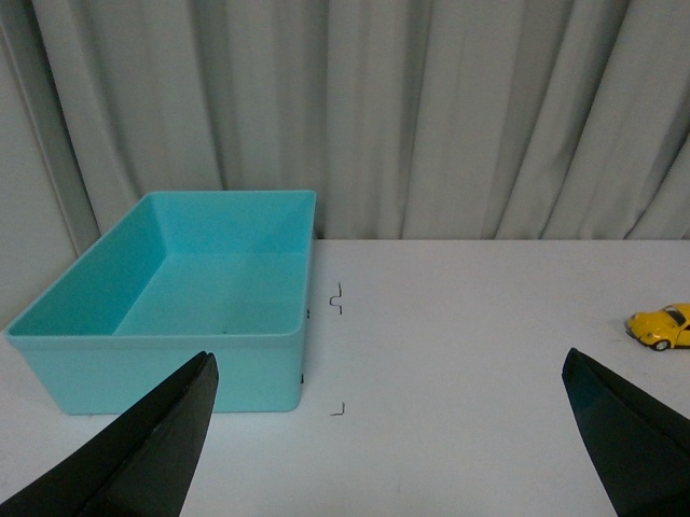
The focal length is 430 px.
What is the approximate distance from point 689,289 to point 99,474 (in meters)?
0.762

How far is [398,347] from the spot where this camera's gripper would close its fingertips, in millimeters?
396

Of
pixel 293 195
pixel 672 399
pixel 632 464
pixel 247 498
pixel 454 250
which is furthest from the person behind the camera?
pixel 454 250

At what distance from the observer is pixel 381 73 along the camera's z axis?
51.7 centimetres

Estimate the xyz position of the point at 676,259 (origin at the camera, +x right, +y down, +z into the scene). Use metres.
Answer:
(0.533, -0.009, 0.685)

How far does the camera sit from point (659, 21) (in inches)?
19.51

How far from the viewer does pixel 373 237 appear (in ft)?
2.127

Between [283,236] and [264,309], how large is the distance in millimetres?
118

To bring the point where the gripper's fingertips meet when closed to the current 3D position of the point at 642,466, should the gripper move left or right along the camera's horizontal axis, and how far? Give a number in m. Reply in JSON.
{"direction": "right", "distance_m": 0.045}

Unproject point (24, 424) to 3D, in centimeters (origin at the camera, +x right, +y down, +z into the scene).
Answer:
(-29.2, 14.6, 38.9)

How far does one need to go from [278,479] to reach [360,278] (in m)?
0.318

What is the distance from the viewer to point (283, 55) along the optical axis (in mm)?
509

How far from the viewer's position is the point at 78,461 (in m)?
0.067

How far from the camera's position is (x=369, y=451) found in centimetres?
37.4

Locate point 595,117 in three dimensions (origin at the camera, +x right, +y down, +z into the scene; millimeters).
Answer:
(330, -193, 560)

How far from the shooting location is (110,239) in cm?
50.9

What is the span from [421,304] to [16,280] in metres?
0.520

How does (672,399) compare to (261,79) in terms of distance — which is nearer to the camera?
(672,399)

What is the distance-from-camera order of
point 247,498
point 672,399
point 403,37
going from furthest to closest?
point 403,37, point 672,399, point 247,498

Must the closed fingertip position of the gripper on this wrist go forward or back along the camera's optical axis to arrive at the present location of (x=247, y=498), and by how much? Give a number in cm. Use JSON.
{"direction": "forward", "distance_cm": 23.5}

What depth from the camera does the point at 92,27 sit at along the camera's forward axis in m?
0.490

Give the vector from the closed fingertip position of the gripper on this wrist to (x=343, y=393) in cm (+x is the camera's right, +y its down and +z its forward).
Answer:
(-1.0, 10.7, 32.7)

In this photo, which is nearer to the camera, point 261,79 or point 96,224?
point 261,79

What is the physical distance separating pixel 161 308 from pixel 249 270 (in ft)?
0.427

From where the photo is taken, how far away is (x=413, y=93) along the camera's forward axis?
54.0 cm

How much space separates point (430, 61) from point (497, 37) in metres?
0.083
